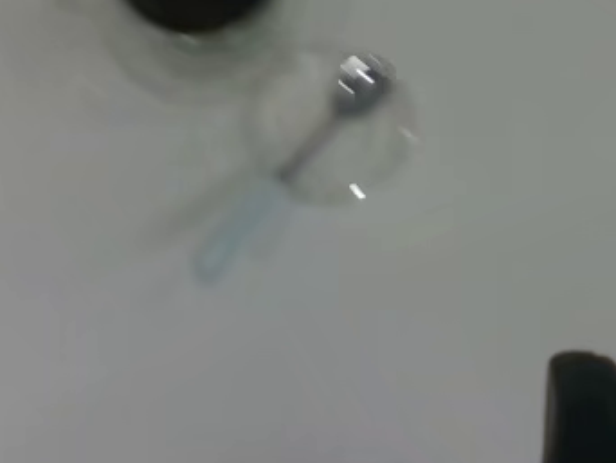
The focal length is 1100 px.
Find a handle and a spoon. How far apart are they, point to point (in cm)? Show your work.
Handle: pixel (245, 218), depth: about 56.8 cm
Spoon: pixel (362, 85), depth: about 59.2 cm
Gap in the image plane: about 9.3 cm
Depth gap = 59.2 - 56.8 = 2.4 cm
Total distance = sqrt(gap in the image plane^2 + depth gap^2) = sqrt(9.3^2 + 2.4^2) = 9.6 cm
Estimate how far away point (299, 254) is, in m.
0.57
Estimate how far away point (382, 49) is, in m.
0.60
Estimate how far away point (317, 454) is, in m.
0.54
